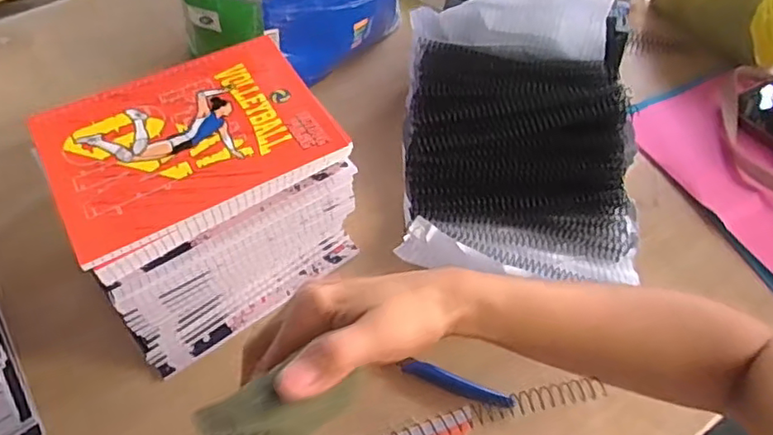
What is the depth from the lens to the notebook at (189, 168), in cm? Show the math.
Opposite edges: (53, 203), (324, 106)
Real span parallel to the image plane ≈ 21.4 cm
Span in pixels = √((324 − 53)² + (203 − 106)²) = 288 px
Focal length ≈ 590 px
Depth = focal length × real span ÷ span in pixels = 590 × 21.4 ÷ 288 = 43.8 cm
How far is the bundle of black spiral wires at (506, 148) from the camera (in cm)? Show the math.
Opposite edges: (530, 58), (532, 275)
Real span parallel to the image plane ≈ 21.1 cm
Span in pixels = √((532 − 530)² + (275 − 58)²) = 217 px
Depth = focal length × real span ÷ span in pixels = 590 × 21.1 ÷ 217 = 57.4 cm
